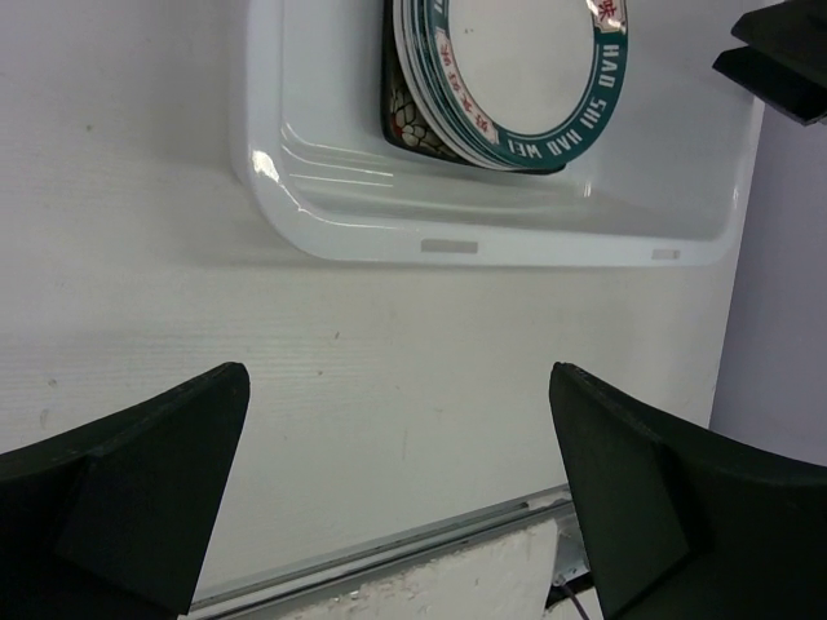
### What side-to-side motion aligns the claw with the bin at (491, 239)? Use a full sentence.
Centering the tool tip on the bin at (491, 239) calls for a sideways translation of 4.8 cm right.

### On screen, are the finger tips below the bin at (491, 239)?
Yes.

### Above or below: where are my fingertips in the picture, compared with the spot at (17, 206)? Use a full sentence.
The fingertips appear below the spot at (17, 206) in the picture.

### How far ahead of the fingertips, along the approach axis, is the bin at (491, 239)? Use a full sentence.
Counting only the direction the gripper points, the bin at (491, 239) is ahead of the jaw tips by 13.0 cm.

